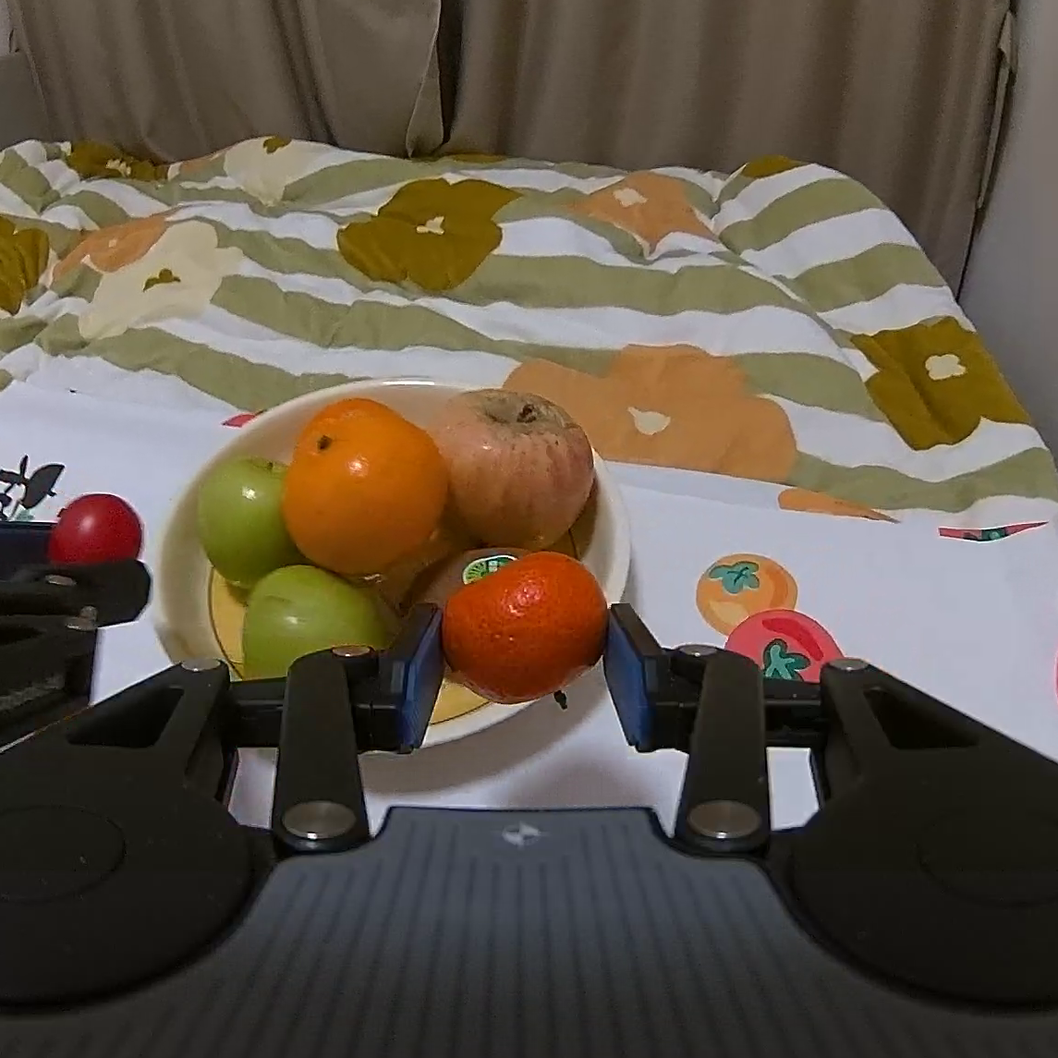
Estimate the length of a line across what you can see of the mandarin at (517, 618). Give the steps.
Physical size ≈ 2.8 cm
Edge pixels: (489, 572), (561, 690)
Size in pixels = √((561 − 489)² + (690 − 572)²) = 138 px
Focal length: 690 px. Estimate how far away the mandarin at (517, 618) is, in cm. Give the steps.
Distance from the camera = focal length × physical size / size in pixels = 690 × 2.8 / 138 = 14.0 cm
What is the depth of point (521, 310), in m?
0.79
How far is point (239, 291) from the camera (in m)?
0.82
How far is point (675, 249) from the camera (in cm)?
90.6
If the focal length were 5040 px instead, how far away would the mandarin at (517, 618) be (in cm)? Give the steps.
Distance from the camera = focal length × physical size / size in pixels = 5040 × 2.8 / 138 = 102.3 cm
